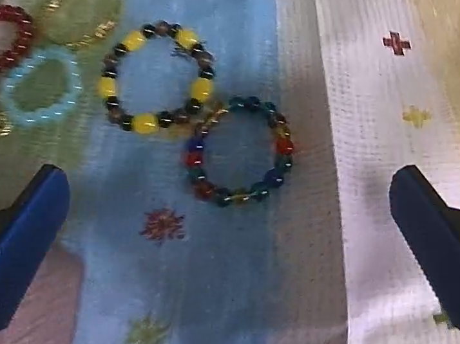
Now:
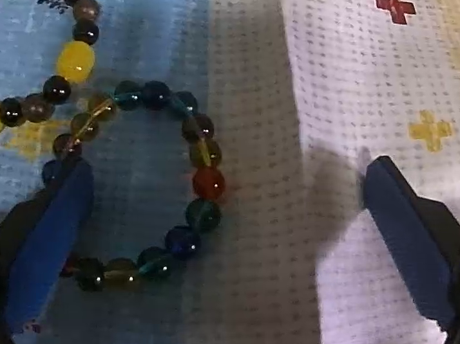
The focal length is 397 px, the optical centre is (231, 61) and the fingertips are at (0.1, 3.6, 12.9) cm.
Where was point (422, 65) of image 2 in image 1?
[413, 79]
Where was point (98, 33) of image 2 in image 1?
[214, 73]
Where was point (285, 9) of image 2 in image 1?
[323, 52]
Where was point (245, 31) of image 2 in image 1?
[300, 66]
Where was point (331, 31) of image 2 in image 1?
[353, 63]
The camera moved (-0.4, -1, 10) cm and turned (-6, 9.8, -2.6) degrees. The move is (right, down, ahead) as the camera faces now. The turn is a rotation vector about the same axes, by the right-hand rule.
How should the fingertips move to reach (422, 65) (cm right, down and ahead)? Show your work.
Match in image 1: (413, 79)
Lens distortion: significant, but it mostly cancels in the depth
Corrected for the turn = (413, 79) rotated by (6, -9.8, 2.6) degrees = (336, 44)
Parallax in x = 336 − 422 = -86 px
Pixels from centre = 336 − 231 = 105 px
Depth = (focal length × move right − pixels from centre × move ahead) ÷ parallax = (397 × (-0.4) − 105 × 10) ÷ (-86) = (-158.8 − 1050) ÷ (-86) = -1208.8 ÷ (-86) = 14.1 cm
Right of the camera ≈ 7.4 cm
Down from the camera ≈ 0.2 cm
Offset = (right, down, depth) − fingertips = (7.4, 0.2, 14.1) − (0.1, 3.6, 12.9) = (7.3, -3.4, 1.2) cm
Between the fingers? no
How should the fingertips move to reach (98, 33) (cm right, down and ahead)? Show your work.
Match in image 1: (214, 73)
Lens distortion: too large to triangulate
Depth ≈ 13.6 cm
Right of the camera ≈ -4.8 cm
Down from the camera ≈ -1.0 cm
Offset = (right, down, depth) − fingertips = (-4.8, -1.0, 13.6) − (0.1, 3.6, 12.9) = (-4.9, -4.6, 0.7) cm
Between the fingers? no
